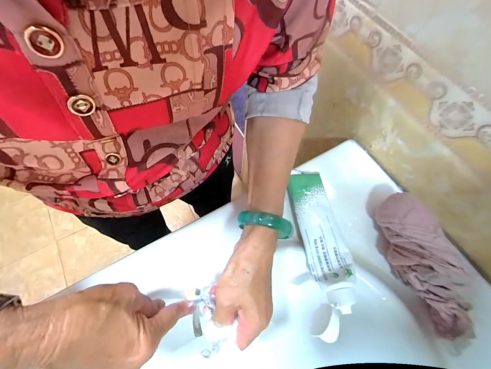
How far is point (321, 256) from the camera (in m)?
0.26
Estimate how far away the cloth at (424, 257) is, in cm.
26.3
